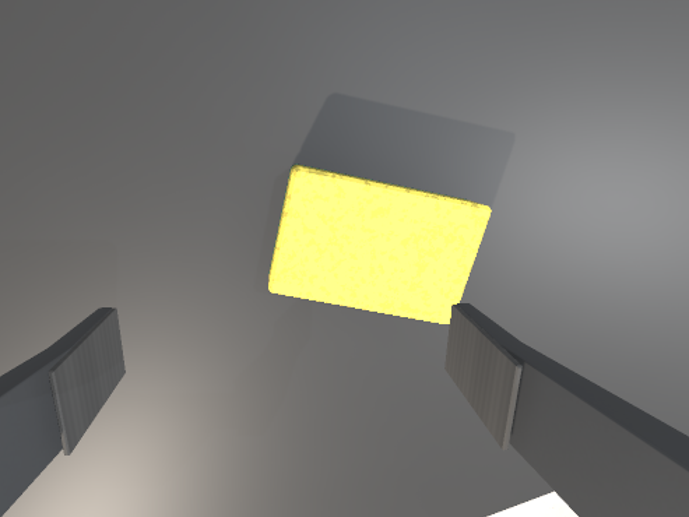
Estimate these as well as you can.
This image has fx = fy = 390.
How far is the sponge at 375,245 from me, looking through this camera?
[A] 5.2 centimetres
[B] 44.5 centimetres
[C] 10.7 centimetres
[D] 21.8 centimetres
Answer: D
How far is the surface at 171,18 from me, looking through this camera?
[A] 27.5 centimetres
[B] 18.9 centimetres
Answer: B
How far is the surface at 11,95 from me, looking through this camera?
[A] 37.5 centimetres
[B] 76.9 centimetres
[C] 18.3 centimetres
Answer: C
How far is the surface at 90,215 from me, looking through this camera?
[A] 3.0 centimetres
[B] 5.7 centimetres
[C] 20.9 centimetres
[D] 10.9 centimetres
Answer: C
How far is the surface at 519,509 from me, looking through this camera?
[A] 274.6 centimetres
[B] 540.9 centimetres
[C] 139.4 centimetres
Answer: C
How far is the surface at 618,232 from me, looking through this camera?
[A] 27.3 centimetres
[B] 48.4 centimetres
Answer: A
